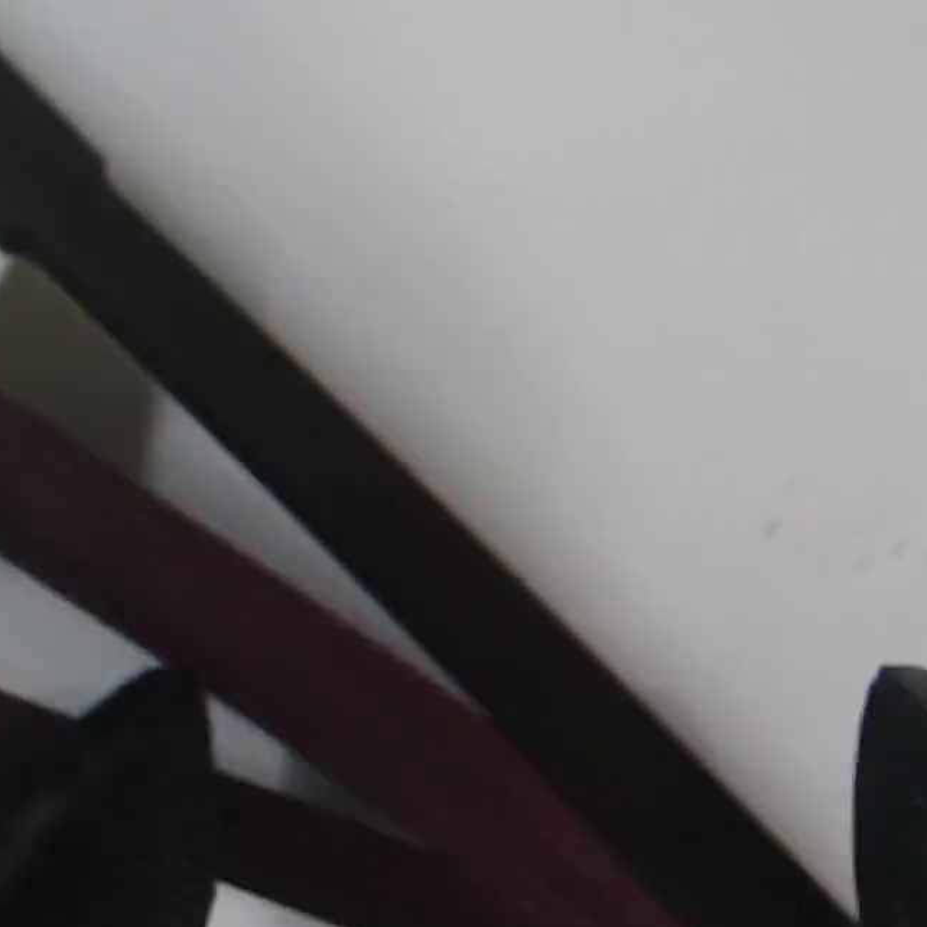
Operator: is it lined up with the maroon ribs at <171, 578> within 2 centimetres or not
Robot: No.
